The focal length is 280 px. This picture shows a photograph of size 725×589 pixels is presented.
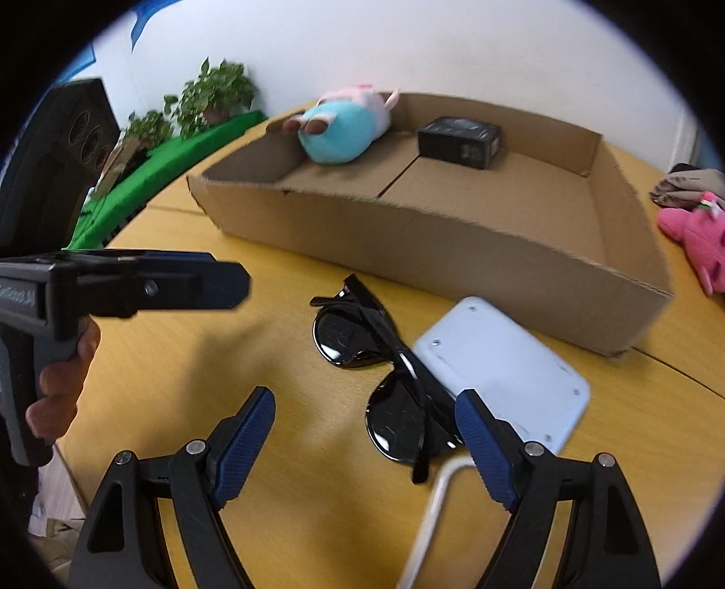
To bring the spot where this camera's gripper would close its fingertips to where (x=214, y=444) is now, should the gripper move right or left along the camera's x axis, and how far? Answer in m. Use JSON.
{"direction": "left", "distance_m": 0.047}

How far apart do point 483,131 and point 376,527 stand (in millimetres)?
432

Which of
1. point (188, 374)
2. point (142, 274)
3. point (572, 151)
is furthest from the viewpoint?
point (572, 151)

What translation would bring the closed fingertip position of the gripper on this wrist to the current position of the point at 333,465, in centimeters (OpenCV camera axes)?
(-1.9, 5.1, 1.4)

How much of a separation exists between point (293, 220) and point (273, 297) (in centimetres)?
6.6

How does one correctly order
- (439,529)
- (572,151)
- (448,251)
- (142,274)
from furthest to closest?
(572,151), (448,251), (439,529), (142,274)

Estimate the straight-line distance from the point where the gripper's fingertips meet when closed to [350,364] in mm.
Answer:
49

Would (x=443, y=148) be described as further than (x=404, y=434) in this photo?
Yes

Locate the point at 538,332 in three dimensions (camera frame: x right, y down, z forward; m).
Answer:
(0.125, 0.013, 0.173)

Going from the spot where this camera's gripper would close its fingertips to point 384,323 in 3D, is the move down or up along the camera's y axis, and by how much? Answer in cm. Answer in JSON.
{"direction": "up", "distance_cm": 3.1}

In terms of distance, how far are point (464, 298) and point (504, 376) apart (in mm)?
67

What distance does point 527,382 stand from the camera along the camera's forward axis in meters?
0.133

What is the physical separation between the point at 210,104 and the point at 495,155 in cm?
119.2

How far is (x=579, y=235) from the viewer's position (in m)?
0.221

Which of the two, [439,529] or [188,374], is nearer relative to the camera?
[439,529]

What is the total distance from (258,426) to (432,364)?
9.8cm

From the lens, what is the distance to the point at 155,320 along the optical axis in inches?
9.24

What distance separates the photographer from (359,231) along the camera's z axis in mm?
179

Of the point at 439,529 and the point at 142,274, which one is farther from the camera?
the point at 439,529

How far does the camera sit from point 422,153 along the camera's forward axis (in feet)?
1.105

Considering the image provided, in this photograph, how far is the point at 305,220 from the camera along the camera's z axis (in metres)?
0.196

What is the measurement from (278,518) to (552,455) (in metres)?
0.145

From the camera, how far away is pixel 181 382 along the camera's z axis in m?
0.187

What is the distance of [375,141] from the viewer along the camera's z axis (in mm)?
393

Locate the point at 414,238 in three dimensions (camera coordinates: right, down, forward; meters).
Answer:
(0.030, -0.045, 0.161)

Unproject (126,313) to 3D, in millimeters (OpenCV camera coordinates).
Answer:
(-74, 0, 64)

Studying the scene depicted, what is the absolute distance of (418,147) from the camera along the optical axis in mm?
366
